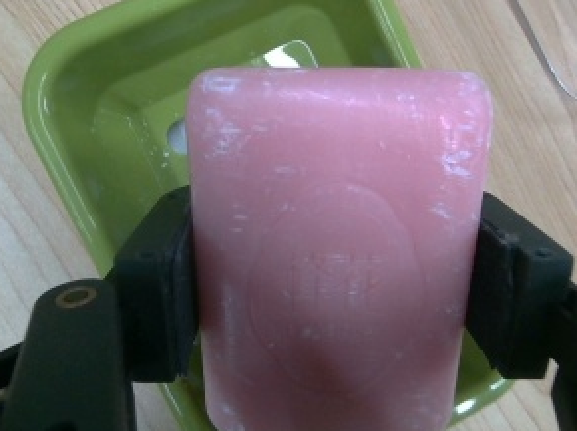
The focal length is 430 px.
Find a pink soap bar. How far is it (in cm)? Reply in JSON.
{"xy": [339, 151], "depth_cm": 6.9}
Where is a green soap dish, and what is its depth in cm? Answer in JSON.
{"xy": [237, 14], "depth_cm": 10.9}
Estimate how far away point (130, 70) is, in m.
0.108
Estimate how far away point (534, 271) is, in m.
0.071
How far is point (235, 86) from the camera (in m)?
0.069
